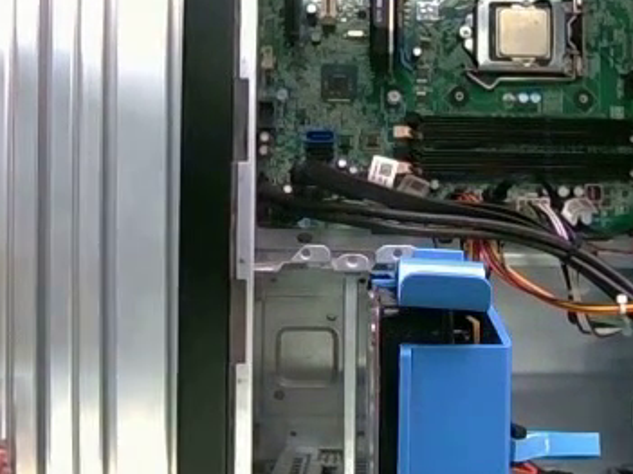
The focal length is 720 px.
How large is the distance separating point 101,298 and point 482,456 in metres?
0.361

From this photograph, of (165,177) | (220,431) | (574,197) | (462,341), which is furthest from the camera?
(165,177)

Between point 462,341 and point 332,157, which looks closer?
point 462,341

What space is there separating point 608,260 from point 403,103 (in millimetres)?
153

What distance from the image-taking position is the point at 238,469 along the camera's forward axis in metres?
0.270

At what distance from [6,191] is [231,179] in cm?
24.0

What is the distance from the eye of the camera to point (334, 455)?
0.421m

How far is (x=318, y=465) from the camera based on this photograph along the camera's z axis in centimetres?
39.7

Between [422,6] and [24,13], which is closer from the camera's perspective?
[422,6]

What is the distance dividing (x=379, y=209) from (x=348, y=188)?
0.062ft

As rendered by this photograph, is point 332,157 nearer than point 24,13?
Yes

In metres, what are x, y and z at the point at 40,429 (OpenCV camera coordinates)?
(-0.166, 0.117, 0.447)

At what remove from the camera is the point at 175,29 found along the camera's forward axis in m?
0.445

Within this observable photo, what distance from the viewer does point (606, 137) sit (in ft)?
1.333

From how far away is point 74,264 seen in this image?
447 millimetres

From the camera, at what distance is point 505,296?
1.409 feet

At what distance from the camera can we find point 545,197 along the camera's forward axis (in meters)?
0.394

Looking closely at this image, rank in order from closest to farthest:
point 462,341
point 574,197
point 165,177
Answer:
point 462,341
point 574,197
point 165,177

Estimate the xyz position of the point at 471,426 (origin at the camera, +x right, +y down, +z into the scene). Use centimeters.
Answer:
(2.6, 3.2, 11.9)

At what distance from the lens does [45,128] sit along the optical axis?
0.450m

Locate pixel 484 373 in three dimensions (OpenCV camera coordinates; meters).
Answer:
(0.029, 0.023, 0.119)

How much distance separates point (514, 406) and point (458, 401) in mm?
332
